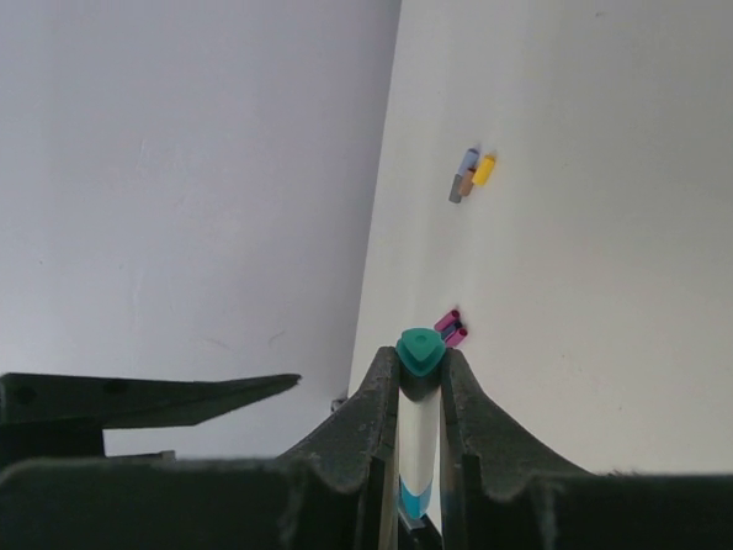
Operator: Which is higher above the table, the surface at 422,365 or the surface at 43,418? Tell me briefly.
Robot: The surface at 43,418 is higher.
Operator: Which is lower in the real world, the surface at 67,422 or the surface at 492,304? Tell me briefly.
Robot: The surface at 492,304 is lower.
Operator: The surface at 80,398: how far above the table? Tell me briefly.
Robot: Its height is 31.8 centimetres.
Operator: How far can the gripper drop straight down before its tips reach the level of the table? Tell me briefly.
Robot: The tips are 22.0 centimetres up.
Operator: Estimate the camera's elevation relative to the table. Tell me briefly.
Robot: It's 28.4 centimetres up.
